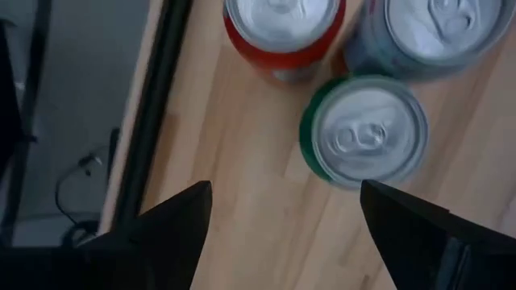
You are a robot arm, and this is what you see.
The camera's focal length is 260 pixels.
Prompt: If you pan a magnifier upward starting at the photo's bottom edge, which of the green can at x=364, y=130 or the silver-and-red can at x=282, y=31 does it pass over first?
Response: the green can

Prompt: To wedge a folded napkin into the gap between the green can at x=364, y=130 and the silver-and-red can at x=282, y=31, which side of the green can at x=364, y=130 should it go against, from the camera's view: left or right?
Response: left

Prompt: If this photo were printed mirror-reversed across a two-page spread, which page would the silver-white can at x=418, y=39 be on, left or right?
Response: left

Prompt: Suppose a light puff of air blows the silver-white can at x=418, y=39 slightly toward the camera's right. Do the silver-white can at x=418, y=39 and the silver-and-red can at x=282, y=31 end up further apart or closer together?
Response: further apart

